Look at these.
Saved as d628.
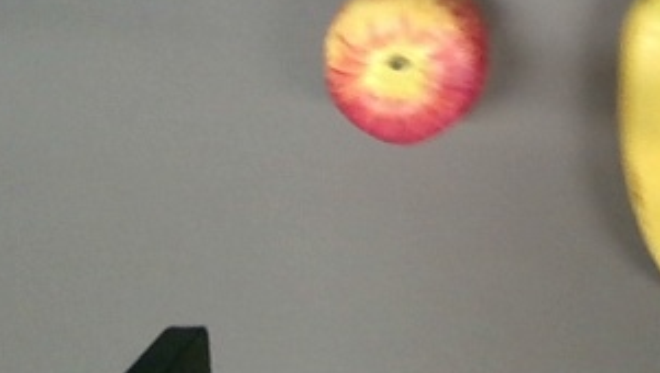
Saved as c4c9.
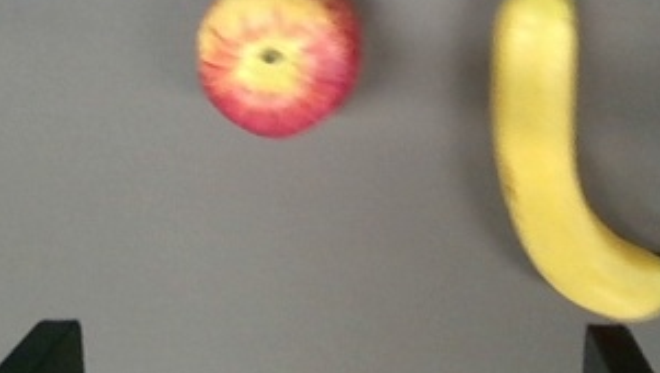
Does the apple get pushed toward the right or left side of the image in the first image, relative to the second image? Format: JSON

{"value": "right"}

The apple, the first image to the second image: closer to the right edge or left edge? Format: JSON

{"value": "left edge"}

